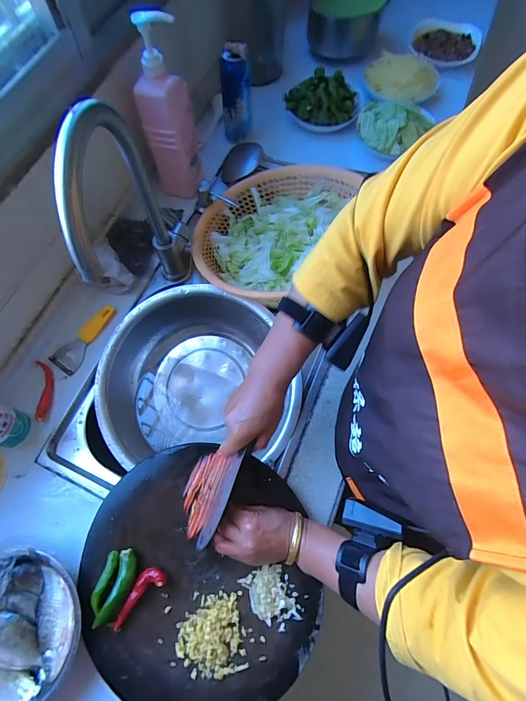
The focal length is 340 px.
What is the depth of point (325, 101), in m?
0.733
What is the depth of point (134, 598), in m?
0.441
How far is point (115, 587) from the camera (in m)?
0.439
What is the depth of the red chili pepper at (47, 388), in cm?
59.6
